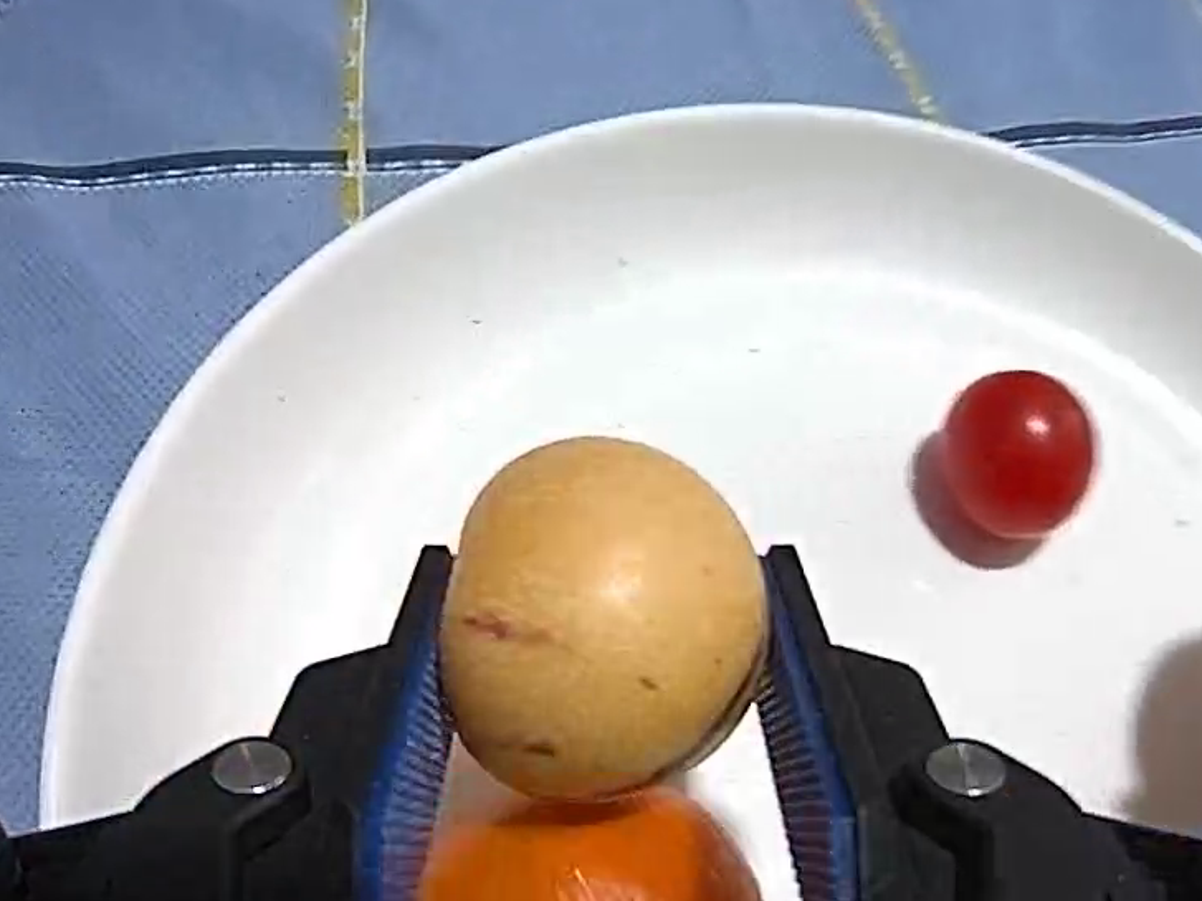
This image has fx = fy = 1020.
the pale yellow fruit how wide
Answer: 3.3 centimeters
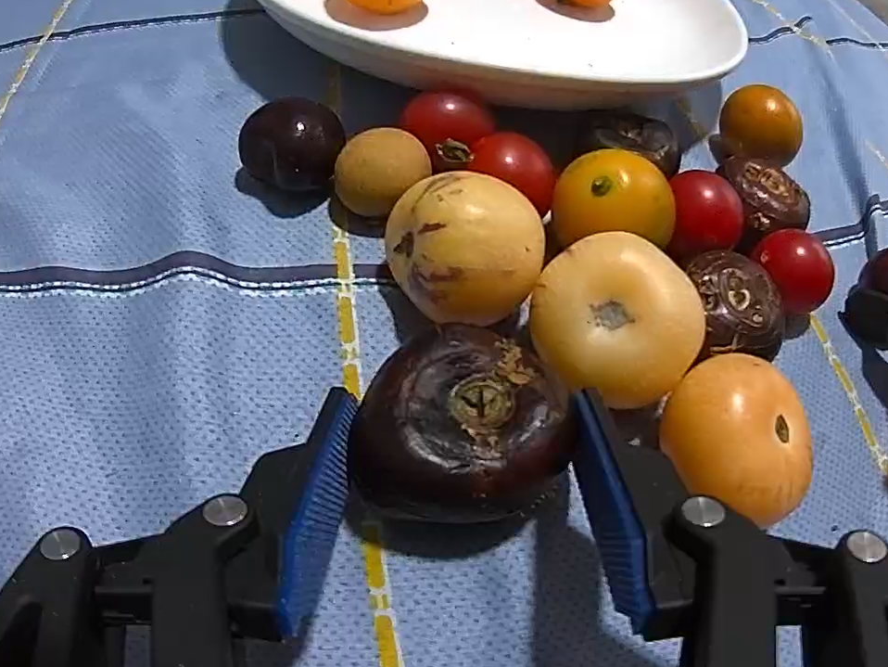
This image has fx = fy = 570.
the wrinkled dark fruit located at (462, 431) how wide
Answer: 4.3 centimeters
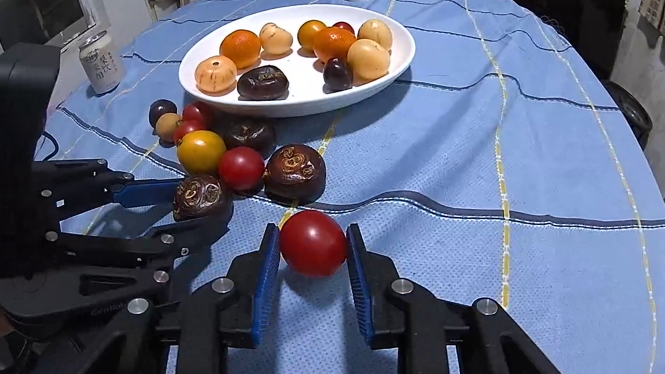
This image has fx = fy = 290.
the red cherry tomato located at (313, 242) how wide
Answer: 3.1 centimeters
